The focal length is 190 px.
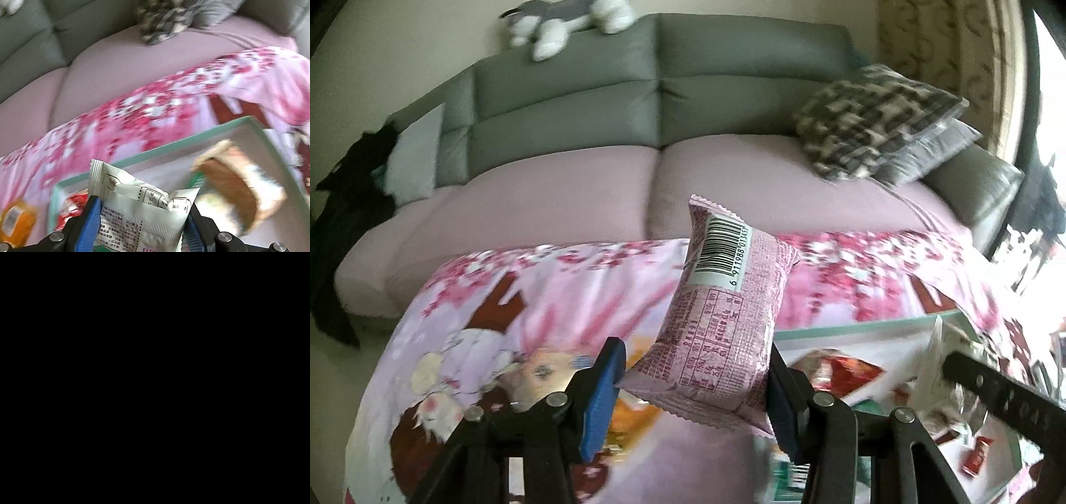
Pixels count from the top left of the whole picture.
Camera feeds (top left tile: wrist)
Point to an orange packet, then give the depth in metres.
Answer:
[15, 222], 0.206 metres

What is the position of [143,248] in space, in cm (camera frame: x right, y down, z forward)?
(-0.6, 7.0, 9.5)

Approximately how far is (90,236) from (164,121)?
0.787 ft

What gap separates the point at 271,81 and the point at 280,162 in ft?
0.619

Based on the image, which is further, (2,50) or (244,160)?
(2,50)

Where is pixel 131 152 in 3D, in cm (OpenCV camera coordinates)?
(-3.5, 4.0, 28.3)

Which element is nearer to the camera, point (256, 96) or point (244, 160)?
point (244, 160)

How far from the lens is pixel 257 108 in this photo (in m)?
0.271

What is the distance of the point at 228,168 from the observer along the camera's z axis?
17.3 cm

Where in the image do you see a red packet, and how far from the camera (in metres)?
(72, 204), 0.185 metres

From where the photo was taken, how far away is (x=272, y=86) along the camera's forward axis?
0.959 feet

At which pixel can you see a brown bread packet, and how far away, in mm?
(234,191), 170 mm

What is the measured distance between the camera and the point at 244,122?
230 millimetres

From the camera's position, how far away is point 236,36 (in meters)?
0.456

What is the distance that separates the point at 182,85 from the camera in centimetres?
36.1

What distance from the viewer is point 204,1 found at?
449 millimetres

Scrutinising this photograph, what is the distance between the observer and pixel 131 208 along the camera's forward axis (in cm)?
9.9

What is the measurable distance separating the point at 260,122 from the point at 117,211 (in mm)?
240

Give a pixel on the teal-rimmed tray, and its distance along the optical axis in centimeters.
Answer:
(273,160), 19.1 centimeters

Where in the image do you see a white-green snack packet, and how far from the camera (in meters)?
(141, 222), 0.096 meters

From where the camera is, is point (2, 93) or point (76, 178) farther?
point (2, 93)

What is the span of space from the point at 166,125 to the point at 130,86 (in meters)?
0.167
